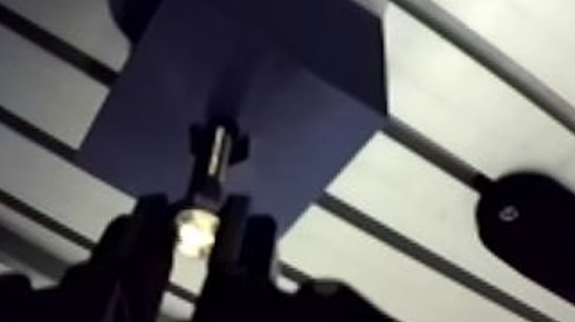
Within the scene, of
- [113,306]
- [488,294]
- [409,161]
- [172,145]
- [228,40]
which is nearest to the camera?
[113,306]

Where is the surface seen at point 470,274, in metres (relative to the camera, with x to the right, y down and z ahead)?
(0.094, 0.059, 0.344)

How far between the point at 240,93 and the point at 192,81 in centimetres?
1.5

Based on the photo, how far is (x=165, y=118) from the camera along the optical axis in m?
0.210

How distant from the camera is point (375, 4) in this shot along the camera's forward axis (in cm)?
25.4

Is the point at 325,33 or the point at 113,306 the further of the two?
the point at 325,33

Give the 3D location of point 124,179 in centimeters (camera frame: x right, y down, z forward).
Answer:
(-5.4, 0.6, 22.5)

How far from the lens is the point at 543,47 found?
257 millimetres

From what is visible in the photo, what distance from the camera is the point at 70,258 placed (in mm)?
357

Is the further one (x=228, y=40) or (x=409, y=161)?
(x=409, y=161)

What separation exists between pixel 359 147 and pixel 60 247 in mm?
209

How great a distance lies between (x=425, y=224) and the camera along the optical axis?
31.8 cm

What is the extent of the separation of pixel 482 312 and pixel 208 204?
0.720 ft

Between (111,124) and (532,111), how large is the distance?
170 mm

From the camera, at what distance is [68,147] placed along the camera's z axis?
0.317m

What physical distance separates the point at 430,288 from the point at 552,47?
0.144m

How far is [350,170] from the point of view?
303 mm

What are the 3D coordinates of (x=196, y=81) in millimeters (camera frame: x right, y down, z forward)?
(-27, -23, 201)

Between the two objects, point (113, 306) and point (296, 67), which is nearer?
point (113, 306)

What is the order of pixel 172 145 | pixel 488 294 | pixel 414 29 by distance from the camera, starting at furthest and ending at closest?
pixel 488 294 → pixel 414 29 → pixel 172 145

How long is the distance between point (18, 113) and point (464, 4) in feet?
0.661

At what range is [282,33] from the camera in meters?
0.201

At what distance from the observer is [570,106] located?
0.919 feet
